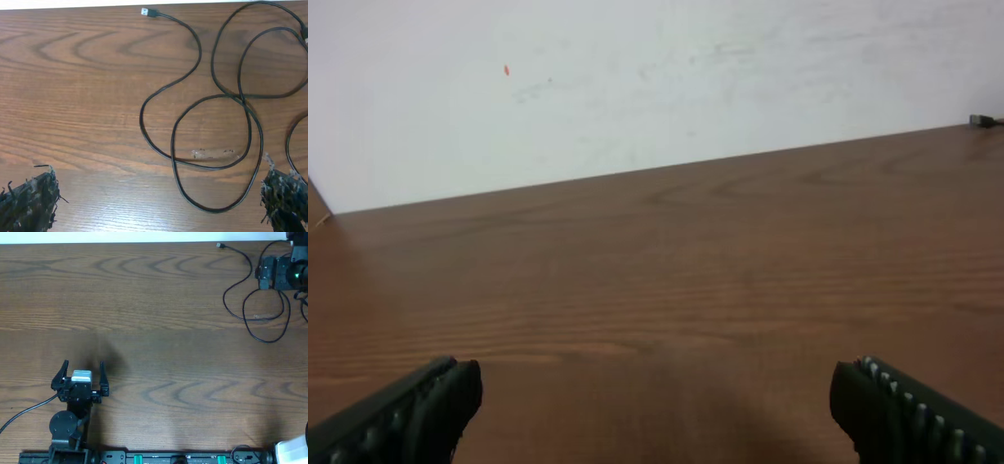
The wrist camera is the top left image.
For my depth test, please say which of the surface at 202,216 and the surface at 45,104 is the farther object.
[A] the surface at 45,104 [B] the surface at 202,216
A
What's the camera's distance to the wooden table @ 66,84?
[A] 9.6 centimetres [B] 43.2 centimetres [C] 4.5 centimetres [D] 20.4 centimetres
B
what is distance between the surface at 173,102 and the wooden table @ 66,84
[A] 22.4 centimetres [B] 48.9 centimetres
A
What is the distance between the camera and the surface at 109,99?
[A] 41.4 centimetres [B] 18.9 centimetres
A
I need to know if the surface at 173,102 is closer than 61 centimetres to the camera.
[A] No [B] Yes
B
